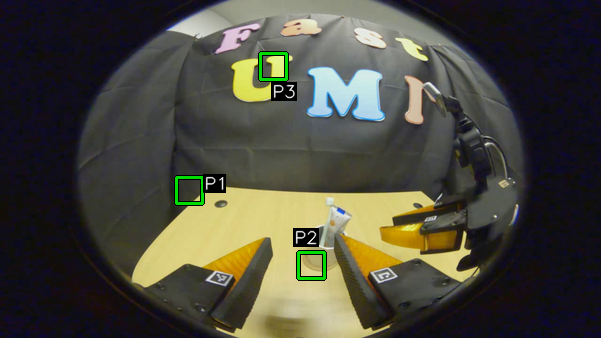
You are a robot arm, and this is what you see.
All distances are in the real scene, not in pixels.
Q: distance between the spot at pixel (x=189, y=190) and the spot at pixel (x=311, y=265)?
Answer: 42.5 inches
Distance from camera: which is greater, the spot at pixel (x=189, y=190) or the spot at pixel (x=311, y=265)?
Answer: the spot at pixel (x=189, y=190)
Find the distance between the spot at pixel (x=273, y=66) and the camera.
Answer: 26.1 inches
